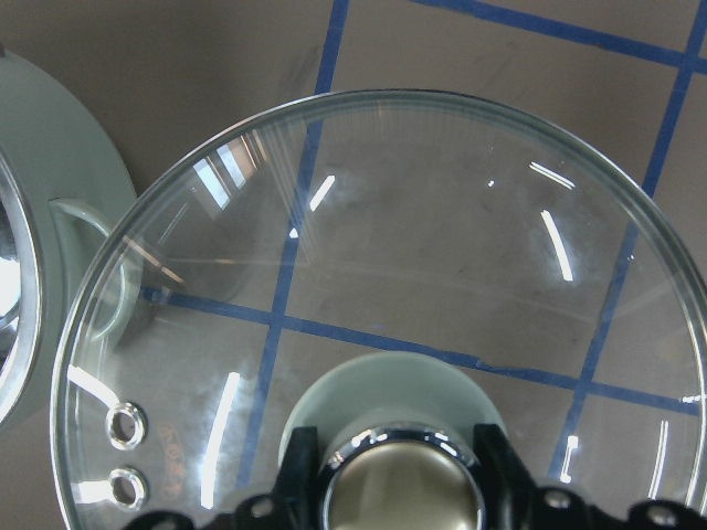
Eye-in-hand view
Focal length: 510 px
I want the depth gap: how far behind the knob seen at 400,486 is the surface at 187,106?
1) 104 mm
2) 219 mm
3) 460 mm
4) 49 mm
2
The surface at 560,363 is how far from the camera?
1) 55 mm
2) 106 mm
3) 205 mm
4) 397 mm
4
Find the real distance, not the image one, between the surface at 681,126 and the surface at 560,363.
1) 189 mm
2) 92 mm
1
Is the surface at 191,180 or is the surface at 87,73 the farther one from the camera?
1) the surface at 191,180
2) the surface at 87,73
2
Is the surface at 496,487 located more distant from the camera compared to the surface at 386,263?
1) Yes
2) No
2
